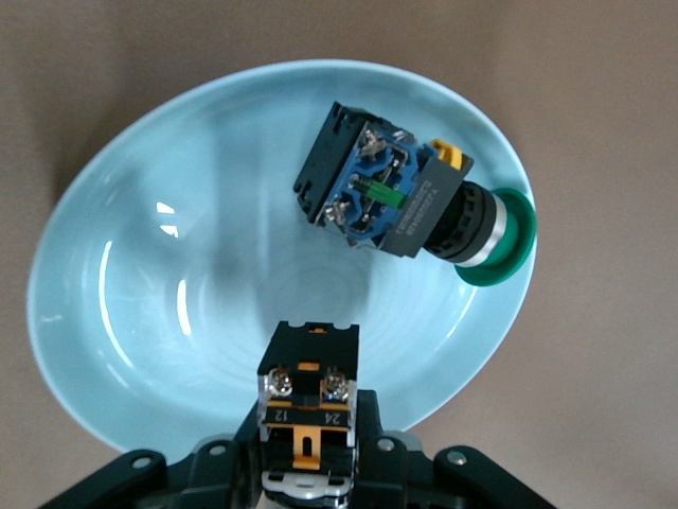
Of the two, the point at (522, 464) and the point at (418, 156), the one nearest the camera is the point at (418, 156).
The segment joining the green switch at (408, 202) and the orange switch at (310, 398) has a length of 7 cm.
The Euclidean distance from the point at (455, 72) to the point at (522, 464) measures 31 cm.
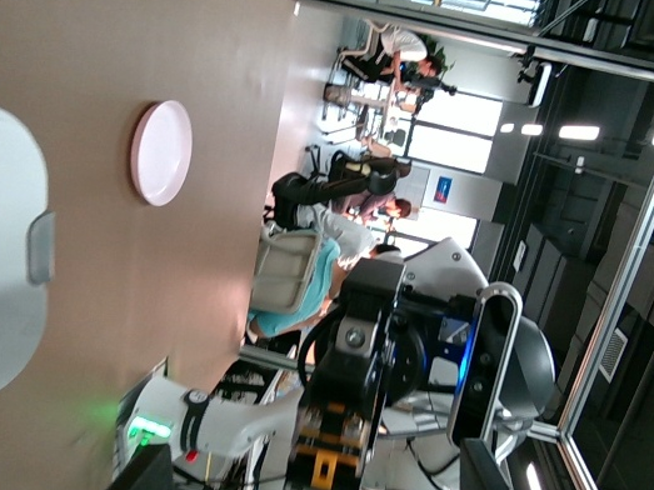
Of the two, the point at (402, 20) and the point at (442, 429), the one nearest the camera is the point at (442, 429).
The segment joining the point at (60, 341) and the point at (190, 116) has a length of 48 cm.
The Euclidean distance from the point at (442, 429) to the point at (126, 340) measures 71 cm.
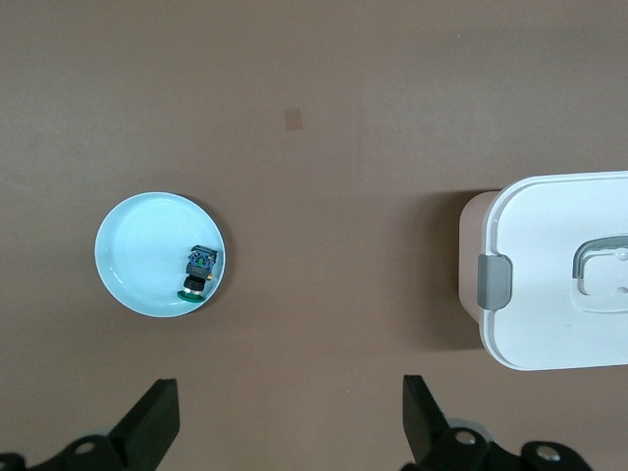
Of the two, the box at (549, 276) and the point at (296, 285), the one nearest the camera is the box at (549, 276).
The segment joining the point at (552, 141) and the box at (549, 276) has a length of 25 cm.
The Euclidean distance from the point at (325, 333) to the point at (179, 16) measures 50 cm.
